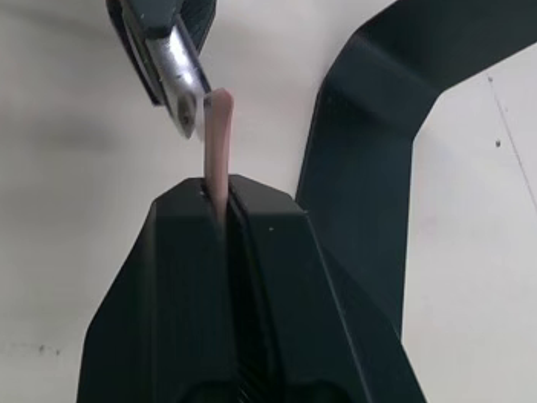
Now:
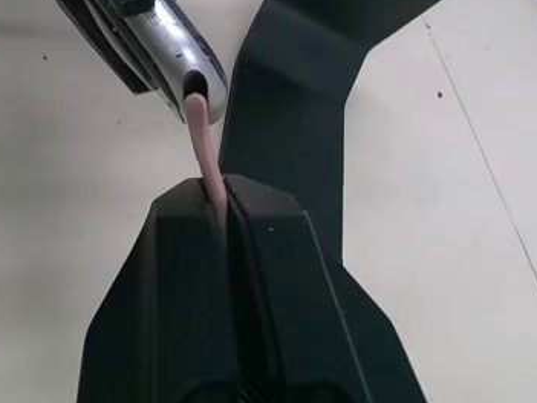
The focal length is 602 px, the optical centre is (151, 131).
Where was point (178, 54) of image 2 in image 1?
moved
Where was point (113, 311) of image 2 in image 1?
on the gripper
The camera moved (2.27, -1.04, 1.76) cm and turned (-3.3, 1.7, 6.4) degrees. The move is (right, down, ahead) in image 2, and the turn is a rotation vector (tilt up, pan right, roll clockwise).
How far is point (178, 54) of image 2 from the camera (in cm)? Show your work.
In image 1: it moved, so can't triangulate
Depth ≈ 9.5 cm
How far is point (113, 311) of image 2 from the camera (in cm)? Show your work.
In image 1: it moves with the camera, so can't triangulate
Depth ≈ 6.8 cm
